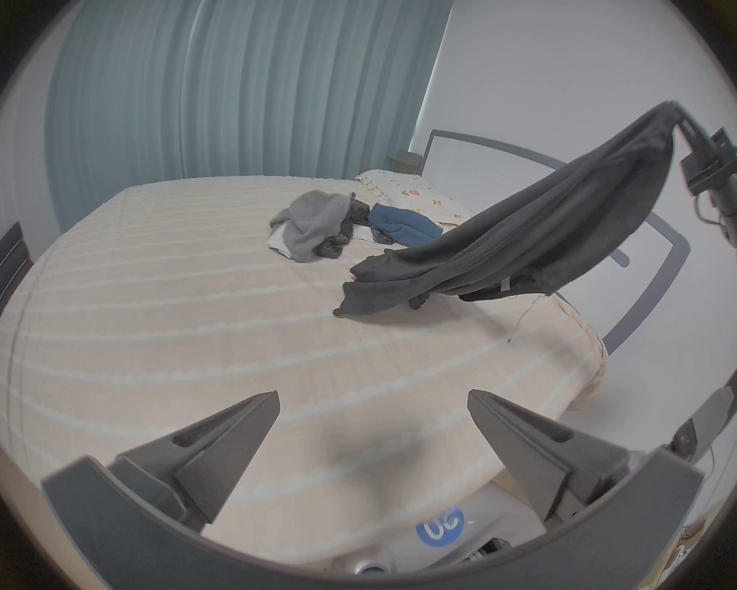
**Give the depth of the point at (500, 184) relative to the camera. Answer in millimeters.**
760

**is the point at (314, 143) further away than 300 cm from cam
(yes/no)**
No

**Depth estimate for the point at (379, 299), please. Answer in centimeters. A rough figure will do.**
32

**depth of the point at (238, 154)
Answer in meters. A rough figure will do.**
1.10

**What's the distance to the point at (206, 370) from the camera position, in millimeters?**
226

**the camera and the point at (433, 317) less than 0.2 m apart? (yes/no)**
No

